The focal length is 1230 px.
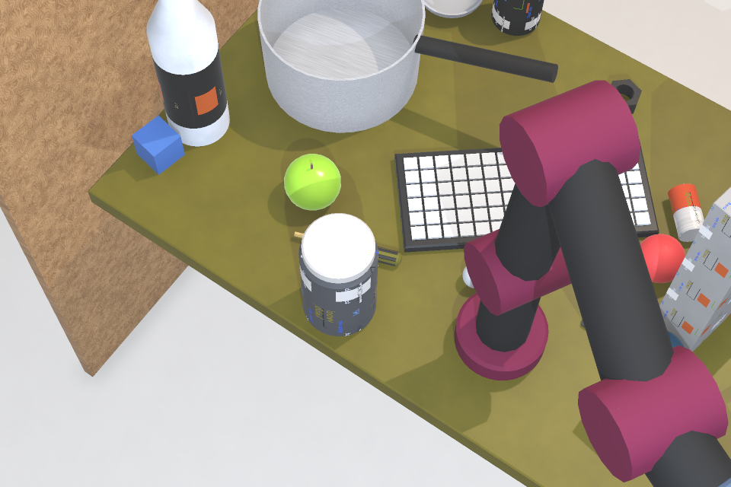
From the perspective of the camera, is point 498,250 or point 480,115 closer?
point 498,250

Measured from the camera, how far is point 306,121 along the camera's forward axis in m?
1.522

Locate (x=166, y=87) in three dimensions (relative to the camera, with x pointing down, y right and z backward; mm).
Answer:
(-179, -229, -1419)

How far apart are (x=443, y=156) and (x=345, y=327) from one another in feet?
0.853

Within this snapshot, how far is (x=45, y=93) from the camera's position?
166.1 centimetres

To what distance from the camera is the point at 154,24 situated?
134.1 cm

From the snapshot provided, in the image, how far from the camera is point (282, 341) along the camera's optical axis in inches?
92.07

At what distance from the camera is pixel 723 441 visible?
134.5 centimetres

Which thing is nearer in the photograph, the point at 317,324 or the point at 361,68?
the point at 317,324

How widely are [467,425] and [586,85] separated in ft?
1.598

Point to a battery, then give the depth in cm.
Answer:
(686, 211), 144.3 cm

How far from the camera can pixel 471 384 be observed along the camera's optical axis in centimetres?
137.3

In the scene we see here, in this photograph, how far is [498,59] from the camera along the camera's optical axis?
1418 millimetres

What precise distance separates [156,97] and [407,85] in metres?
0.570

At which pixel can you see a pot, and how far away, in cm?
[359, 52], 157.8 cm

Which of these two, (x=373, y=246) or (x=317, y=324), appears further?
(x=317, y=324)

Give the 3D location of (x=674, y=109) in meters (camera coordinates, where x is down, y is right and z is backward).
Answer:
(-0.168, 0.387, -1.547)

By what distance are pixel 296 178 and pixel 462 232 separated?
20.4 centimetres

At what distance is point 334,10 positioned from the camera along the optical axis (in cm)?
161.0
